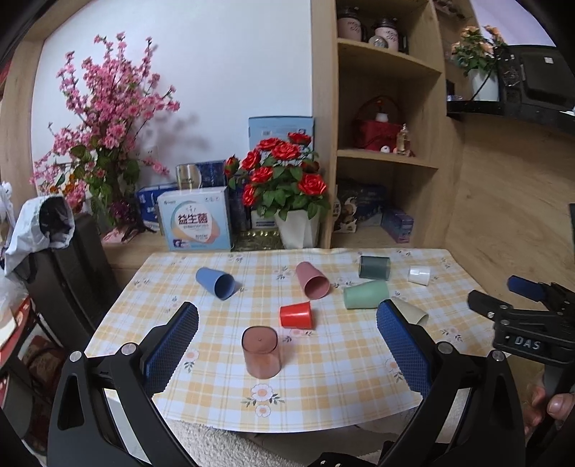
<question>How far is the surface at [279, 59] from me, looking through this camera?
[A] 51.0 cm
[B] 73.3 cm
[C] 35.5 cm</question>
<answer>B</answer>
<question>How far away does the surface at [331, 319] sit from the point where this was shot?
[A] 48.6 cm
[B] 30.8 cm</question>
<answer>A</answer>
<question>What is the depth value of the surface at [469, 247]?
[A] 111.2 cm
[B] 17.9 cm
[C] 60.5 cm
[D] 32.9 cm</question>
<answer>C</answer>
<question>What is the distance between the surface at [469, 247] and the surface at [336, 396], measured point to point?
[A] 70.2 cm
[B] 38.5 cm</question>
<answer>A</answer>
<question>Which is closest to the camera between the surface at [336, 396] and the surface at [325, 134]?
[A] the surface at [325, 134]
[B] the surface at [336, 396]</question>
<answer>B</answer>
